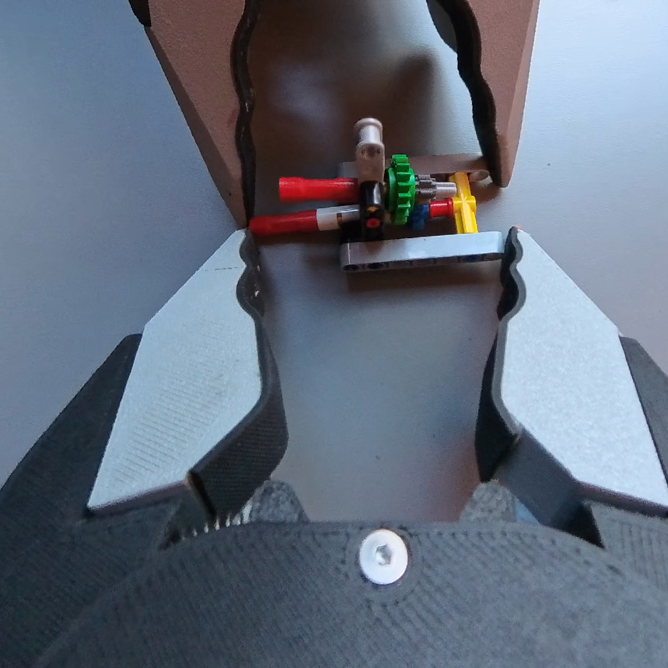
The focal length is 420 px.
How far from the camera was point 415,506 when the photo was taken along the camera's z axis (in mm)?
140

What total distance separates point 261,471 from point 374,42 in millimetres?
162

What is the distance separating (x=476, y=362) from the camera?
0.14m

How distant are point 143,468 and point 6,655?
0.072 ft

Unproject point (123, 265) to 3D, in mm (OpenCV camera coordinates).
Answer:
(-74, -26, 156)

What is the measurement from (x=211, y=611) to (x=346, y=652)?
15mm

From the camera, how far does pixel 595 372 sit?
7.7cm

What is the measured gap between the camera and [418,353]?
14.3 cm

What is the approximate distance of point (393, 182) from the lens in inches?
4.74

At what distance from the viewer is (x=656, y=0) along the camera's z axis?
14.0 cm

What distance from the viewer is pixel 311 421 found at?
145 millimetres

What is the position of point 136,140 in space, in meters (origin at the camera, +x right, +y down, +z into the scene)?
(-0.075, -0.075, 0.160)

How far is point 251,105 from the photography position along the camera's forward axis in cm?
11.9

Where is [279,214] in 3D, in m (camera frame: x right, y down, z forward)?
(-0.019, -0.043, 0.145)

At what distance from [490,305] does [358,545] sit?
0.11m

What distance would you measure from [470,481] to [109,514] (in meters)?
0.11

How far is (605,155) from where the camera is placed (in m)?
0.14
